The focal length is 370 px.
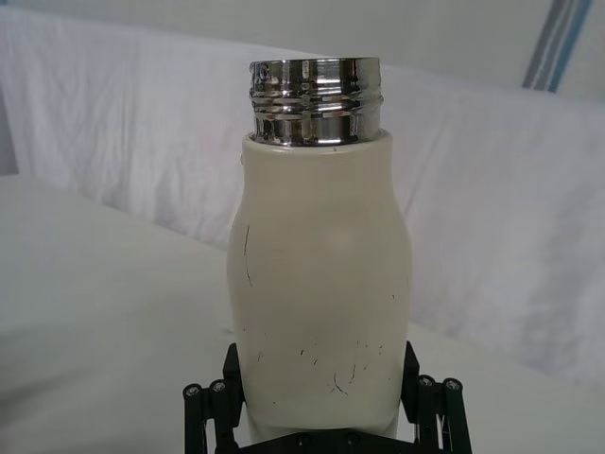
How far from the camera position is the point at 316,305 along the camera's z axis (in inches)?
4.74

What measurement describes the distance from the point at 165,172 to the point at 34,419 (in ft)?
1.538

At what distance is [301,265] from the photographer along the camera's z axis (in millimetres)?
117

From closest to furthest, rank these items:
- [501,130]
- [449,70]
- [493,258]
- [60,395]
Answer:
[60,395] < [501,130] < [493,258] < [449,70]

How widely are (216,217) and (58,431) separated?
0.419 metres

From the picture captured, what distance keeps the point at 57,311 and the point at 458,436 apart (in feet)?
1.348

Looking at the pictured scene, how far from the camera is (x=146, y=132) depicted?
0.666 m

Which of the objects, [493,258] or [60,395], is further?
[493,258]

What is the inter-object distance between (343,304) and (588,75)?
67.4cm

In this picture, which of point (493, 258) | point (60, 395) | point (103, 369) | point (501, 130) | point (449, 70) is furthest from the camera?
point (449, 70)

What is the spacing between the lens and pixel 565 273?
46.0cm

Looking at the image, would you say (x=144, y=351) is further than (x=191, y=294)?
No

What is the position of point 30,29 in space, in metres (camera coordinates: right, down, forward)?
(-0.527, -0.390, 0.709)

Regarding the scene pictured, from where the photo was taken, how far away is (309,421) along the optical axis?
0.456 ft

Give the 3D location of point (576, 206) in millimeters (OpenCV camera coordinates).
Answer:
(322, -31, 439)

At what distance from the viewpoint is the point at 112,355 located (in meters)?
0.350

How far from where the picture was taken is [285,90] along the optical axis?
10.6 cm

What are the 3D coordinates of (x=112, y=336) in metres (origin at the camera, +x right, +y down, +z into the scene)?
(-0.195, 0.104, 0.373)

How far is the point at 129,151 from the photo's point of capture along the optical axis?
692 mm

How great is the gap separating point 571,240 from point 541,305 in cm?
9.2

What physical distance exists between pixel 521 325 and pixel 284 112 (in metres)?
0.513

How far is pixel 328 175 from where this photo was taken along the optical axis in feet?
0.360
